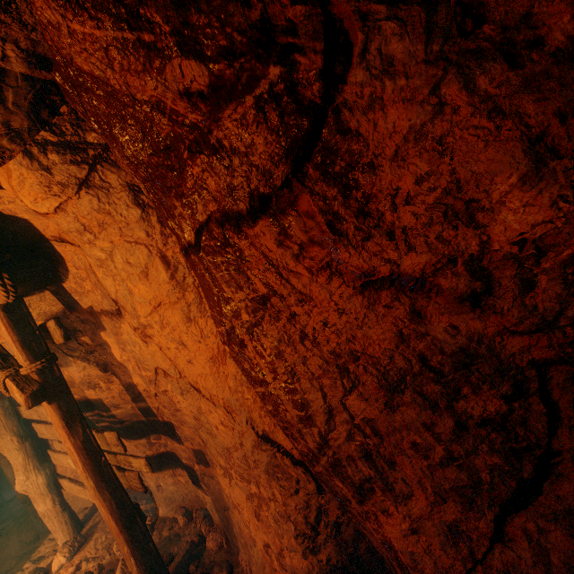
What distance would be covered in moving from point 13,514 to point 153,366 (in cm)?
664

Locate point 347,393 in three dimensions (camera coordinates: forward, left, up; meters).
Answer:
(1.57, -0.33, -0.58)

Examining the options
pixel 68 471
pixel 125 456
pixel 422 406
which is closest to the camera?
pixel 422 406

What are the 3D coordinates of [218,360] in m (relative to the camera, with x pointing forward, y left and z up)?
(2.17, 0.52, -0.55)

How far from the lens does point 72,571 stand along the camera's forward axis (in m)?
4.05

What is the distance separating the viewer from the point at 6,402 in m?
4.33

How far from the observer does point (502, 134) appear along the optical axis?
3.00ft

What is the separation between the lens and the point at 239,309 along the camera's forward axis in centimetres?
175

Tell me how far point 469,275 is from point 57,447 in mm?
5533

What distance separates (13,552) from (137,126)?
762 cm

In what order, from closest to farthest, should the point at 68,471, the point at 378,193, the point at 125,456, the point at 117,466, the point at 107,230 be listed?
the point at 378,193
the point at 107,230
the point at 125,456
the point at 117,466
the point at 68,471

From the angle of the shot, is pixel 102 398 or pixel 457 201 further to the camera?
pixel 102 398

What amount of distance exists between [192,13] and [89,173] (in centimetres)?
122

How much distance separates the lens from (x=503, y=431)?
4.33 ft

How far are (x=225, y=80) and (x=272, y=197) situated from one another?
500mm

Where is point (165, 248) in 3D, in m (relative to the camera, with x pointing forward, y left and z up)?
(2.02, 0.86, 0.27)

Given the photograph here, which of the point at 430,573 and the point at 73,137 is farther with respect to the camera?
the point at 73,137

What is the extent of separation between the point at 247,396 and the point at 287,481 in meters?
0.68

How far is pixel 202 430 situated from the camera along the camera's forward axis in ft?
9.67

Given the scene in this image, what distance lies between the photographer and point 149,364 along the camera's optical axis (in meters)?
2.86

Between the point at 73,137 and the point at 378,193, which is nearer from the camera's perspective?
the point at 378,193

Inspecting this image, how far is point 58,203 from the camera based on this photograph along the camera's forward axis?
190cm

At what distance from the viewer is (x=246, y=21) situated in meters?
1.09
